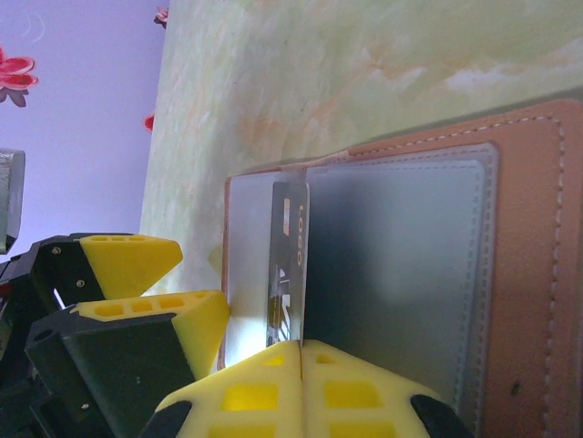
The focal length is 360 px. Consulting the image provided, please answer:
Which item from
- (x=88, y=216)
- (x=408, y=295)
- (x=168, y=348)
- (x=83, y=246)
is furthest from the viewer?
(x=88, y=216)

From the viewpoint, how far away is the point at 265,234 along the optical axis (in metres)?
0.138

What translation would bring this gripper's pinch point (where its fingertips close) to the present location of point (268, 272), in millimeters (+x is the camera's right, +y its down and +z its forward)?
(-11, -17, 40)

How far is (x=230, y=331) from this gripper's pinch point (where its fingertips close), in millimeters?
89

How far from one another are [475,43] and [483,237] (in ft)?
0.146

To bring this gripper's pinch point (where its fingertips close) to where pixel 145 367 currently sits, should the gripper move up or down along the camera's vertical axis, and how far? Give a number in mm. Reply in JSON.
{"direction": "down", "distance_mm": 19}

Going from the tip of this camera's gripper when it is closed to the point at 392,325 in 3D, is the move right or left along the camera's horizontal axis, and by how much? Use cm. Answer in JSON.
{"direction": "right", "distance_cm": 2.4}

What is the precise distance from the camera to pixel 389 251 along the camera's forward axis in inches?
3.75

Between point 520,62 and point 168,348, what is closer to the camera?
point 520,62

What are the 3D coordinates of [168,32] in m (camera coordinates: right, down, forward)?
(-0.175, -0.261, 0.491)

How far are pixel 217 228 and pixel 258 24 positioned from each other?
12.3 centimetres

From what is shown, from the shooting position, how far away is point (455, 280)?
7.8 cm

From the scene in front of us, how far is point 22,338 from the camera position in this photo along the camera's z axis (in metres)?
0.154

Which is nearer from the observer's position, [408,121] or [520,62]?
[520,62]

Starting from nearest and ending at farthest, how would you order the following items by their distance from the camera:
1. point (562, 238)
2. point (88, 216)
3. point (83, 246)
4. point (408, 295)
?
point (562, 238) < point (408, 295) < point (83, 246) < point (88, 216)

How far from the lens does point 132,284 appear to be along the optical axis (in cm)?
24.1

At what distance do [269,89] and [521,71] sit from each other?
0.126 metres

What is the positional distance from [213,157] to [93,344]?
0.153 metres

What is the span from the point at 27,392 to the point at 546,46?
18.1cm

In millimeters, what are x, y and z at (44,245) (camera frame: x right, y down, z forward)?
(-152, 16, 213)

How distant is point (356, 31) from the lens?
119mm

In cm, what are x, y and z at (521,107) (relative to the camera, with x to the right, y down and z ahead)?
(4.5, -2.2, 7.0)

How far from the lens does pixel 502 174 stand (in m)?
0.072

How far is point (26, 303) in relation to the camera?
171 mm

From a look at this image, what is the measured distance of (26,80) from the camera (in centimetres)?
51.9

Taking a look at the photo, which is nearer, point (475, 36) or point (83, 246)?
point (475, 36)

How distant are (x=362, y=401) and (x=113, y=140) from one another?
624 millimetres
